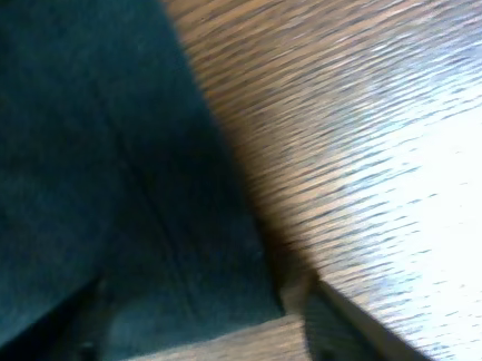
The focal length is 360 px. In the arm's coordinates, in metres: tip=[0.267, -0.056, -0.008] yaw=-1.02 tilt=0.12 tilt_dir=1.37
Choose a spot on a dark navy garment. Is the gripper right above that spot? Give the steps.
Dark navy garment: at (45, 179)
Going straight down, the gripper lands at: (205, 296)
Error right in the image ~ -0.039 m
Error up in the image ~ 0.032 m
Image right, in the arm's axes = (cos(yaw), sin(yaw)) = (cos(-1.02), sin(-1.02)) = (0.523, -0.852)
Image up, in the arm's axes = (-sin(yaw), cos(yaw)) = (0.852, 0.523)
Move = error right * image right + error up * image up = -0.039 * (0.523, -0.852) + 0.032 * (0.852, 0.523) = (0.007, 0.050) m
New position = tip + move = (0.267, -0.056) + (0.007, 0.050) = (0.274, -0.006) m
Length of the move = sqrt(0.007**2 + 0.050**2) = 0.050 m
Lined up (within 0.02 m)? 0.050 >= 0.02, so no
